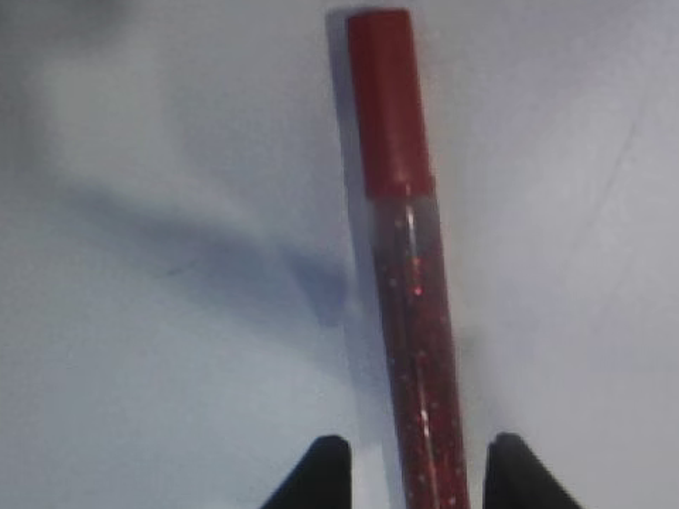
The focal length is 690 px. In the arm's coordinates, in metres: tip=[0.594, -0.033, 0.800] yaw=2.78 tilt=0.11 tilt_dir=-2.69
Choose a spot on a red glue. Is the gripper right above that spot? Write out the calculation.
Red glue: at (410, 310)
Going straight down, the gripper lands at: (409, 421)
Offset right in the image: about 0.000 m
Offset up in the image: about 0.025 m
Image right, in the arm's axes = (cos(yaw), sin(yaw)) = (cos(2.78), sin(2.78)) = (-0.935, 0.354)
Image up, in the arm's axes = (-sin(yaw), cos(yaw)) = (-0.354, -0.935)
Move = offset right * image right + offset up * image up = 0.000 * (-0.935, 0.354) + 0.025 * (-0.354, -0.935) = (-0.009, -0.023) m
Target = tip + move = (0.594, -0.033) + (-0.009, -0.023) = (0.585, -0.056) m
Distance to move = sqrt((-0.009)^2 + (-0.023)^2) = 0.025 m
Lined up (within 0.02 m)? 0.025 >= 0.02, so no
